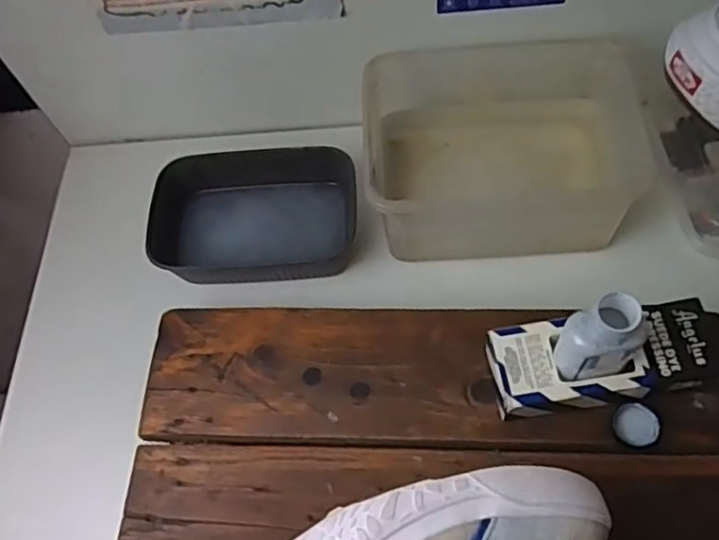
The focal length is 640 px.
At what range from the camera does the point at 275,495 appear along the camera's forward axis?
16.92 inches

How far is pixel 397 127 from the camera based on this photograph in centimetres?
56.7

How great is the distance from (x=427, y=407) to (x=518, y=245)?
0.160m

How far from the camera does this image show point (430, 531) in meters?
0.301

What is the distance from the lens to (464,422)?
0.437 metres

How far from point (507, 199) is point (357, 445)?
22.1 centimetres

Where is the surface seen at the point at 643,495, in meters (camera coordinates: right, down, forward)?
(0.181, 0.144, 0.406)

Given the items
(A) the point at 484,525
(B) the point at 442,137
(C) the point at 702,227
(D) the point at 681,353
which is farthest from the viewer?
(B) the point at 442,137

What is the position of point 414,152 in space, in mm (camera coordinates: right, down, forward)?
(49, -105, 573)

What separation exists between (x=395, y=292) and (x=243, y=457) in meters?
0.285

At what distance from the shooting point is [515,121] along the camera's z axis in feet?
1.841

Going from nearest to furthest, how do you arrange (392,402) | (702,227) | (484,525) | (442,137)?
(484,525) < (392,402) < (702,227) < (442,137)

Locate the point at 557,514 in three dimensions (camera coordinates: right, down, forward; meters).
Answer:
(0.094, 0.117, 0.305)

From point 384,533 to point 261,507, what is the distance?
0.150 meters

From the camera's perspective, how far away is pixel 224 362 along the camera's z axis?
477mm

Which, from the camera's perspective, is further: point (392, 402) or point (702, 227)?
point (702, 227)

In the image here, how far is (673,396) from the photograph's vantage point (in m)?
0.429

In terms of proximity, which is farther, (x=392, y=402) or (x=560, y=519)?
(x=392, y=402)

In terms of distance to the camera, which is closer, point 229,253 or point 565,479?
point 565,479

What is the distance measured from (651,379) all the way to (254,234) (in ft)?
1.097

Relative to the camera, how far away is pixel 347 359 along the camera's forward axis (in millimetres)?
464

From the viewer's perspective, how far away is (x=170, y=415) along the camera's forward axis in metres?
0.459

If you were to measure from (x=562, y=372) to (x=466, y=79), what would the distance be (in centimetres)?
27.5
